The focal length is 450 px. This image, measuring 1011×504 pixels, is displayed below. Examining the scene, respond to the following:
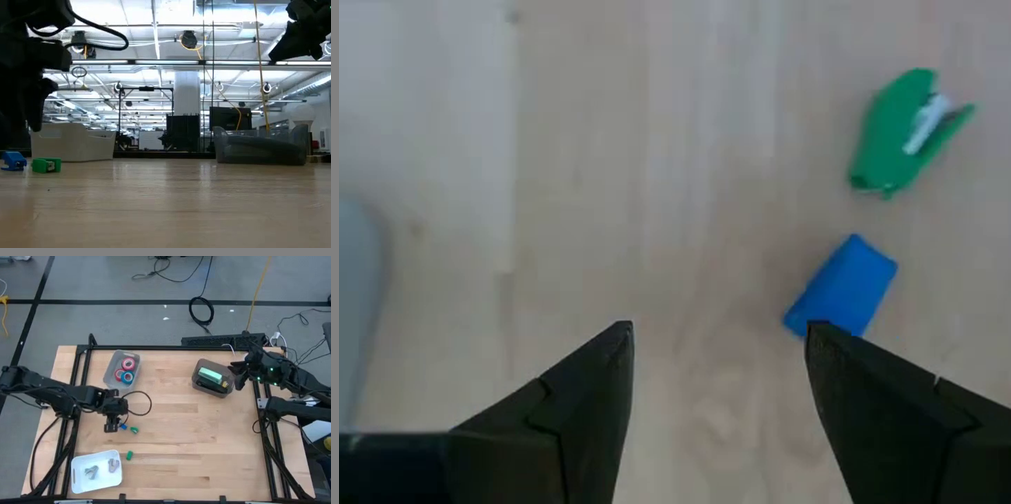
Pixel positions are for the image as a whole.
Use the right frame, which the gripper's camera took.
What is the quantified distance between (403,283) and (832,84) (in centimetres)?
17.2

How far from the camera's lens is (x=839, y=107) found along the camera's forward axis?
0.15m

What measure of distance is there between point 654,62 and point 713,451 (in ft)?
0.46

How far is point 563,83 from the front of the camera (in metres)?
0.16

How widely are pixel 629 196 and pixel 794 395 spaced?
93 millimetres

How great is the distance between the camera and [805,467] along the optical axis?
0.16 m

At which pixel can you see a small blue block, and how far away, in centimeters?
(839, 286), 13.9 centimeters

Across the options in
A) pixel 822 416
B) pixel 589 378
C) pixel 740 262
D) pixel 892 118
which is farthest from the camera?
pixel 740 262

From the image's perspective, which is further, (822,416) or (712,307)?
(712,307)

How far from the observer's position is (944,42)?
5.96 inches

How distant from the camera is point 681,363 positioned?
16.4 cm

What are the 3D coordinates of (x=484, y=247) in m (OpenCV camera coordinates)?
(-0.070, -0.002, 0.167)

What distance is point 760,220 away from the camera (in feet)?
0.52

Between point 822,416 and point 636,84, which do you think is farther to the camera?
point 636,84

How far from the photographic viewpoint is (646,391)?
0.17m

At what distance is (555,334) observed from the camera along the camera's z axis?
167 millimetres

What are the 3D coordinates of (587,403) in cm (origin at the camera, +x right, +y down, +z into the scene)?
(-1.3, 2.3, 6.9)
